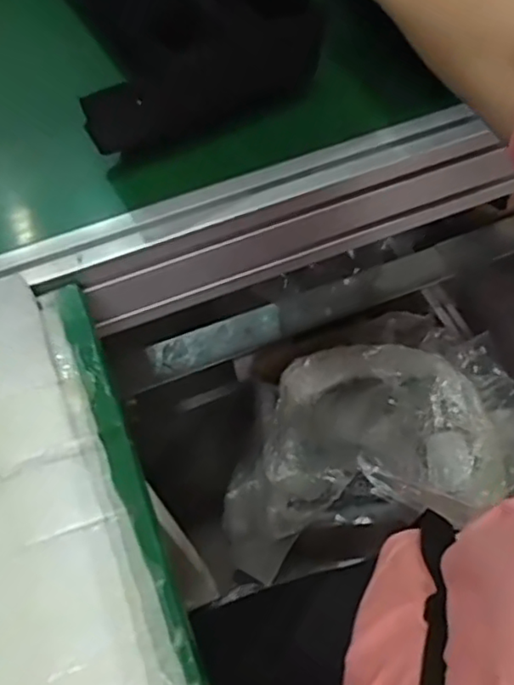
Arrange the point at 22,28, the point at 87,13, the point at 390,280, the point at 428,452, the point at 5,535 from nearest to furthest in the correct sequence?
the point at 5,535, the point at 87,13, the point at 428,452, the point at 22,28, the point at 390,280

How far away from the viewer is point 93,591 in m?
0.314

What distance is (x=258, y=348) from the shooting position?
1.117 meters

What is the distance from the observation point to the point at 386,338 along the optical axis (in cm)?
101.3

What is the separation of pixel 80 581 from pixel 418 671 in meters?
0.196

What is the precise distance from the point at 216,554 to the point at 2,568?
0.762 meters

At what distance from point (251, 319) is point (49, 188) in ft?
1.429

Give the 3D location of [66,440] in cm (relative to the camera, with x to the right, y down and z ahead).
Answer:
(-10.9, 5.6, 36.4)

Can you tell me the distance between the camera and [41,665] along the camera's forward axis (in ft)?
0.968

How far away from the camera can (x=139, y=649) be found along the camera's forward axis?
0.299 m

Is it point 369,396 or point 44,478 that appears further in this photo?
point 369,396

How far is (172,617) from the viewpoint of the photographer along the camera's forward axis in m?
0.306

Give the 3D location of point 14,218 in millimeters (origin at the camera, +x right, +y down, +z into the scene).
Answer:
(-437, -224, 1149)

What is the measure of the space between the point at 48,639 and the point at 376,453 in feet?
2.091

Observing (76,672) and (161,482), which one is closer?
(76,672)

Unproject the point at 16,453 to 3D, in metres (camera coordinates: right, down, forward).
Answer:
(-0.136, 0.063, 0.360)

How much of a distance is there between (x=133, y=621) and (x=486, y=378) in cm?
74.0

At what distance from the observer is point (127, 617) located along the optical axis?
1.007ft

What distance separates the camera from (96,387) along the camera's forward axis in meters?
0.387

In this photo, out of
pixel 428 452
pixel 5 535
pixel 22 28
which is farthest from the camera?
pixel 22 28

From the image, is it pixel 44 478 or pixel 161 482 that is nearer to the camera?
pixel 44 478

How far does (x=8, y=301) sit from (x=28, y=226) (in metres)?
0.789

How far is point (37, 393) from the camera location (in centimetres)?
38.1
